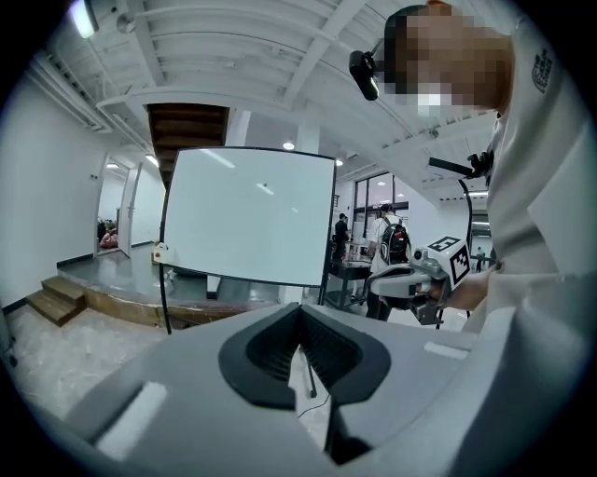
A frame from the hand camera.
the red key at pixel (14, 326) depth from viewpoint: No red key visible
the whiteboard at pixel (247, 215) depth from viewpoint: 0.86 m
